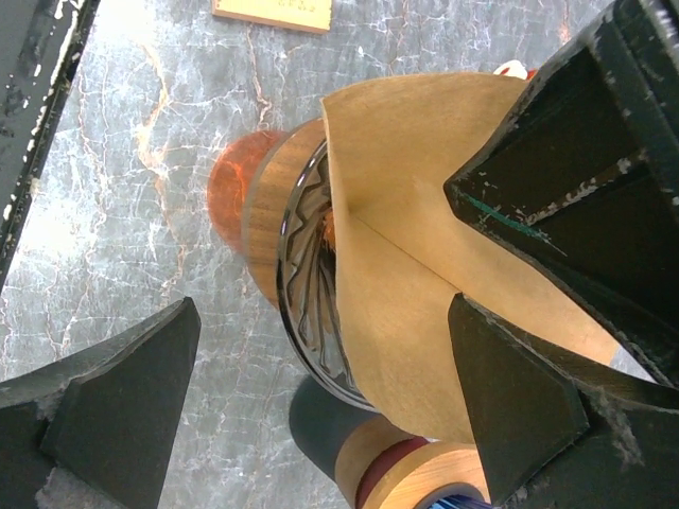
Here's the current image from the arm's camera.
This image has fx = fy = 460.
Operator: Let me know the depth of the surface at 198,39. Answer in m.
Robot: From where the picture was taken, the surface at 198,39 is about 0.284 m away.
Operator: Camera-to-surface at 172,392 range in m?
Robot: Measured from the camera, the surface at 172,392 is 0.123 m away.
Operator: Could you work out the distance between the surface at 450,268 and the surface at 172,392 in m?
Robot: The surface at 172,392 lies at a distance from the surface at 450,268 of about 0.097 m.
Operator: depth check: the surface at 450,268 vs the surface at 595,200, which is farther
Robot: When the surface at 450,268 and the surface at 595,200 are compared by camera distance, the farther is the surface at 450,268.
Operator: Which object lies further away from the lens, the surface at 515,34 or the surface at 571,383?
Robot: Of the surface at 515,34 and the surface at 571,383, the camera is farther from the surface at 515,34.
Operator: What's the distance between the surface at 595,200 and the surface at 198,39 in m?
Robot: From the surface at 595,200 to the surface at 198,39 it is 0.266 m.
